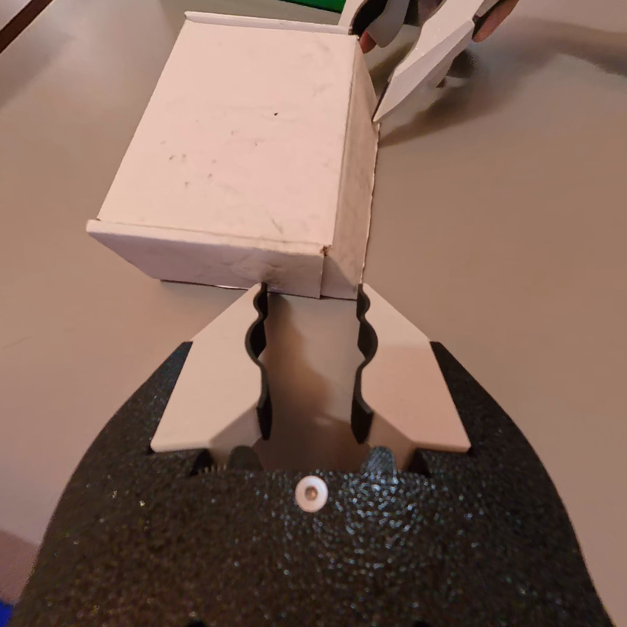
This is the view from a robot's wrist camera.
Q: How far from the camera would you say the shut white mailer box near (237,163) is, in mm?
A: Estimated at 127 millimeters.
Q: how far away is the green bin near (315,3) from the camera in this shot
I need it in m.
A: Roughly 0.25 meters from the viewpoint.
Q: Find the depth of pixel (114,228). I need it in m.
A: I'd say 0.12 meters.
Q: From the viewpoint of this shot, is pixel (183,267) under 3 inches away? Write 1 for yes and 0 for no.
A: 0
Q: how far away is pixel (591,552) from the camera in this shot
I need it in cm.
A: Somewhere near 12 centimeters.
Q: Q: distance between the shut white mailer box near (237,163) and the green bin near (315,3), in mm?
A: 256 millimeters or so.
